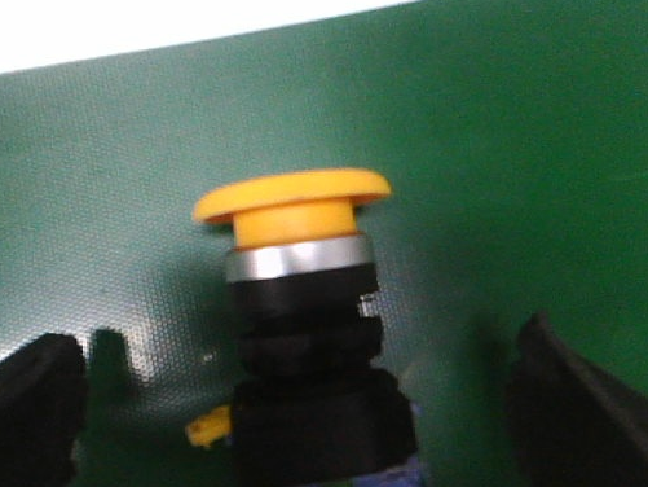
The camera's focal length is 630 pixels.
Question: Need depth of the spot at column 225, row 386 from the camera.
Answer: 14.1 cm

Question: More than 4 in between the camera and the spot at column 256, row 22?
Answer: yep

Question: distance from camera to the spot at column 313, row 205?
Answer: 11.9 cm

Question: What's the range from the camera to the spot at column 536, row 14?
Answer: 15.9 cm

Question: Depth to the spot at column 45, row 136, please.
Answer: 14.4 cm

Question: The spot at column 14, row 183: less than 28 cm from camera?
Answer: yep

